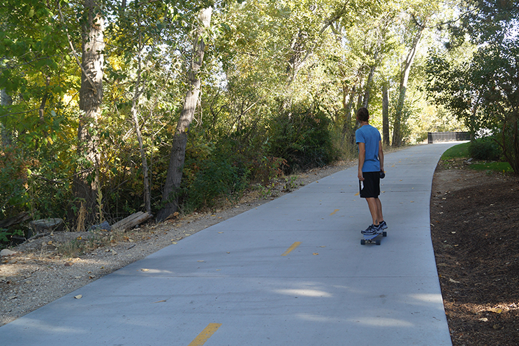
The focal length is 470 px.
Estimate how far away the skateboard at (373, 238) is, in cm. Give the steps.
Endpoints: (360, 241), (386, 236)
Actual span ≈ 40.7 cm
Span in the image = sqrt((386 - 360)^2 + (241 - 236)^2) = 26 px
Distance from the camera = focal length * actual span / span in the image = 470 * 40.7 / 26 = 735.7 cm
